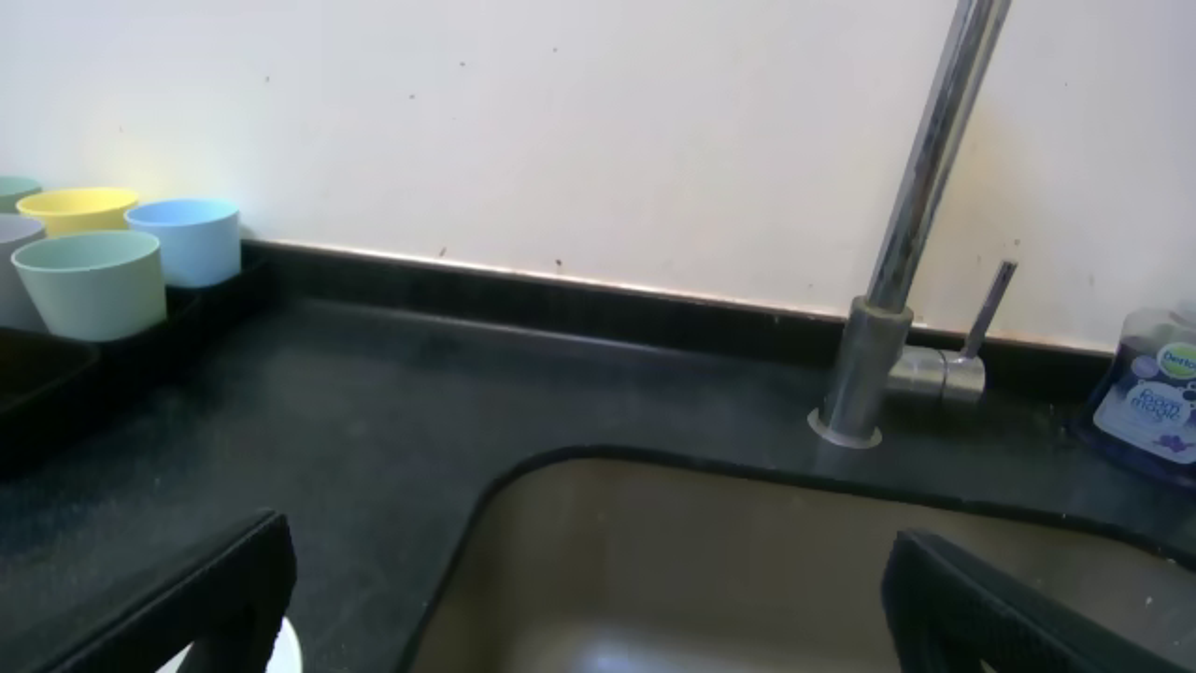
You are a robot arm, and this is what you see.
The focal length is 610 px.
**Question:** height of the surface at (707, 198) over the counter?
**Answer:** Its height is 12.5 cm.

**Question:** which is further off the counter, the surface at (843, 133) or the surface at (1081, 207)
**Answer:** It's the surface at (843, 133).

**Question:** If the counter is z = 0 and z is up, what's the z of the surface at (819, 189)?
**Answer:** It's 14.1 cm up.

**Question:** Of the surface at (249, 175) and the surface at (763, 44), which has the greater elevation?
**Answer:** The surface at (763, 44) is higher.

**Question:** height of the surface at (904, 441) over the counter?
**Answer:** It's 0.0 cm up.

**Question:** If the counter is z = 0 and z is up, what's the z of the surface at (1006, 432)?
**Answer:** Its height is 0.0 cm.

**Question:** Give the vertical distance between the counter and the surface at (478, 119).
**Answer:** It's 16.6 cm up.

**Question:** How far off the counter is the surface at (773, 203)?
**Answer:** It's 12.7 cm up.

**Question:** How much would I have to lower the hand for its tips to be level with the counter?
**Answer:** I'd estimate 16.8 cm.

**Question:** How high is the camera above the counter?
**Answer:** The camera is at 24.1 cm.

